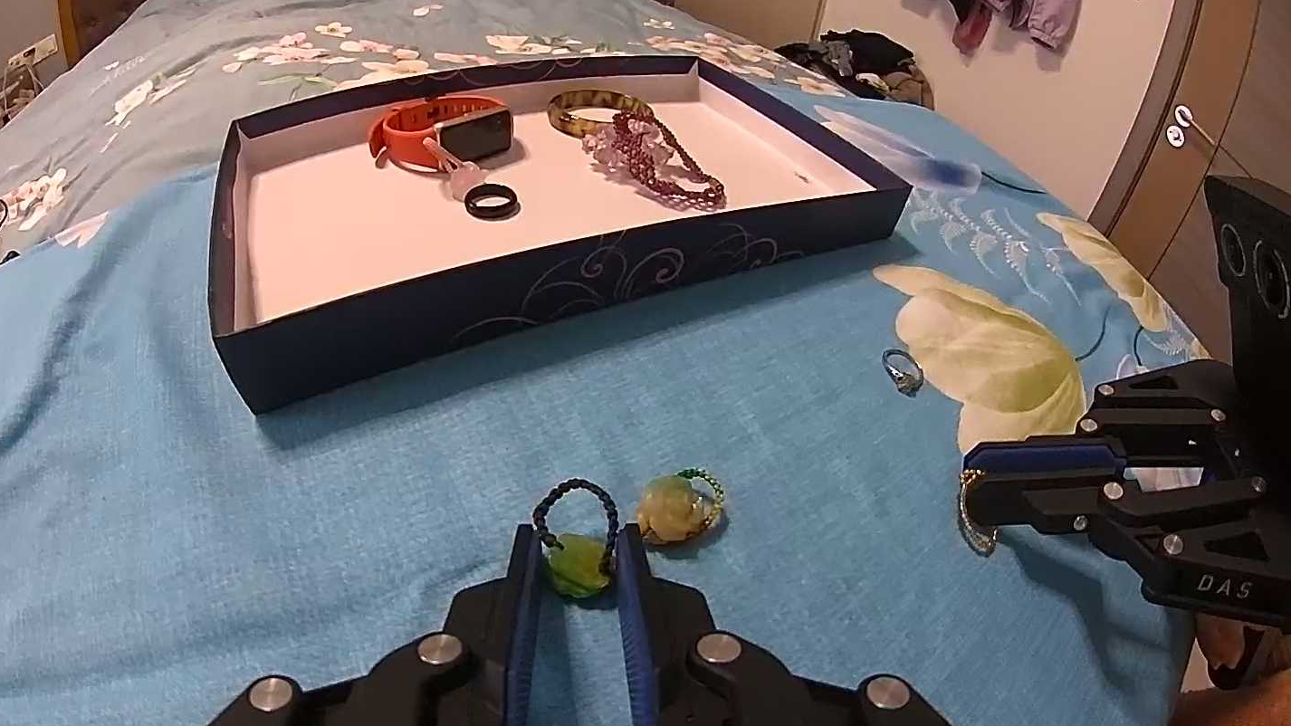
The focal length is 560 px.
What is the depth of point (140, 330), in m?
0.163
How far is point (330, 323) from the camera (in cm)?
13.9
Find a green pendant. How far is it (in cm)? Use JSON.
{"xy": [576, 568], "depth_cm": 12.2}
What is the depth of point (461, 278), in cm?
15.0
